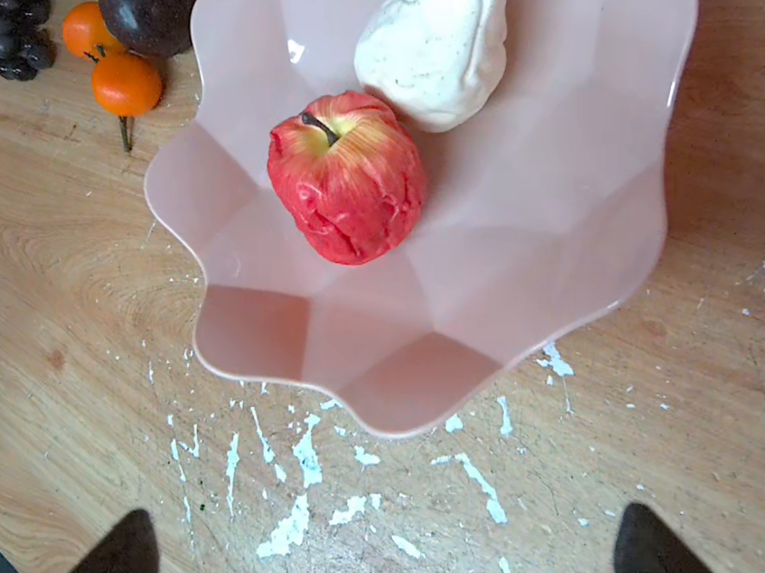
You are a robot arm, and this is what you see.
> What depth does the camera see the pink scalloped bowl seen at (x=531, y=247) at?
Around 24.9 cm
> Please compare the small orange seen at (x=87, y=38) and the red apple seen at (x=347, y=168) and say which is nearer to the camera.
The red apple
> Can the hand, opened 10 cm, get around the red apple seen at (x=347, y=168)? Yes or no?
Yes
